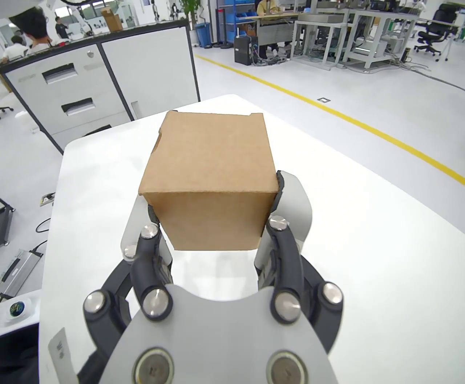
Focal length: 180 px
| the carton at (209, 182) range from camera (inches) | 3.9 |
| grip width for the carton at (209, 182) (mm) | 77 |
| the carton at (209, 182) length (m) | 0.111 |
